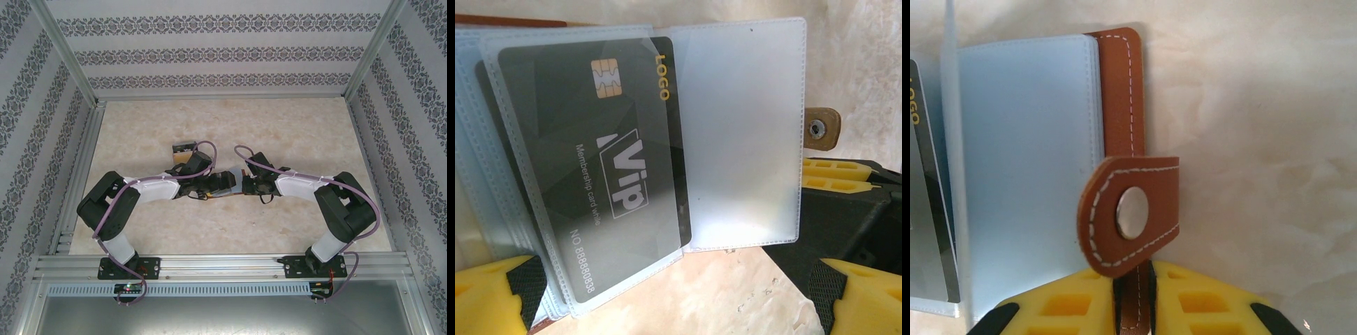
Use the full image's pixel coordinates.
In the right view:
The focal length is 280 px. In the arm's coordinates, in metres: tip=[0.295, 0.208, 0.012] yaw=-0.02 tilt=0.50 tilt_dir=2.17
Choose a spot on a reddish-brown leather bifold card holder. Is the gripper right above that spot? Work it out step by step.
Reddish-brown leather bifold card holder: pixel (1119, 91)
Where the gripper would land: (1135, 274)
Gap right in the picture ≈ -0.002 m
Gap up in the picture ≈ 0.060 m
Picture right, in the arm's axes = (cos(yaw), sin(yaw)) = (cos(-0.02), sin(-0.02)) = (1.000, -0.020)
Picture up, in the arm's axes = (-sin(yaw), cos(yaw)) = (0.020, 1.000)
Move = gap right * picture right + gap up * picture up = -0.002 * (1.000, -0.020) + 0.060 * (0.020, 1.000) = (-0.001, 0.060) m
Target = tip + move = (0.295, 0.208) + (-0.001, 0.060) = (0.294, 0.268) m
Length of the move = sqrt((-0.001)^2 + 0.060^2) = 0.060 m
Lined up (within 0.02 m)? 0.060 >= 0.02, so no
